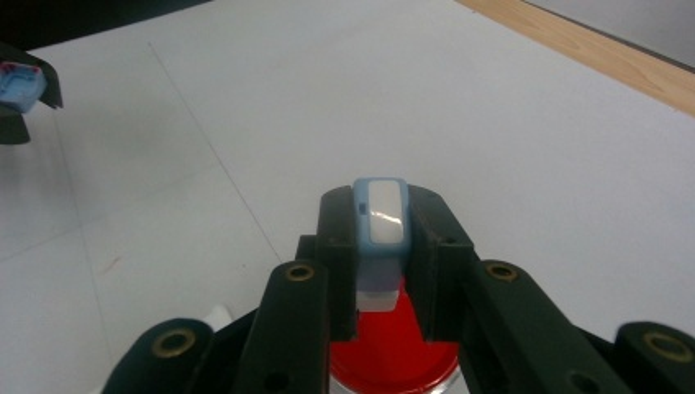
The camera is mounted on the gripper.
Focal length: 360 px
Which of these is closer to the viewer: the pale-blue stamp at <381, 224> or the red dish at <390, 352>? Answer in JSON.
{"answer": "pale-blue stamp"}
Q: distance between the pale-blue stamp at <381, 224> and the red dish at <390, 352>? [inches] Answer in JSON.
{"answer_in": 3.5}
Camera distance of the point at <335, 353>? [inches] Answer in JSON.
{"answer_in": 6.1}
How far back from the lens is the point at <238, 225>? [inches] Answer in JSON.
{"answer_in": 8.4}
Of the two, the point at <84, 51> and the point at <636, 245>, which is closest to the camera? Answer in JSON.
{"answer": "point at <636, 245>"}
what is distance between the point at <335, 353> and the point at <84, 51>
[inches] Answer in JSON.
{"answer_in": 14.8}
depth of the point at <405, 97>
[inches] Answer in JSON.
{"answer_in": 11.1}
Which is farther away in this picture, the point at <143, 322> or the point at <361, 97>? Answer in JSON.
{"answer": "point at <361, 97>"}
